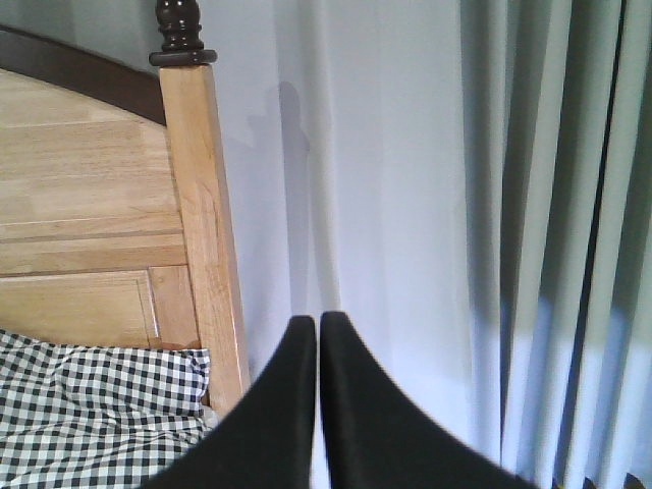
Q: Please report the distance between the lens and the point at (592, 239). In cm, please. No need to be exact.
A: 97cm.
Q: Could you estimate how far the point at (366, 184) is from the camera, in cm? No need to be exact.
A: 86cm.
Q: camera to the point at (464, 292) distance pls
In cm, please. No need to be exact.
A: 89cm.
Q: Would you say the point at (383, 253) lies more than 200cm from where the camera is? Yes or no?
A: No.
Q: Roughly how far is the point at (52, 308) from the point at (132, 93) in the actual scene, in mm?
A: 374mm.
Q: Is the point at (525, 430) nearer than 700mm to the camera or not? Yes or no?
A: No.
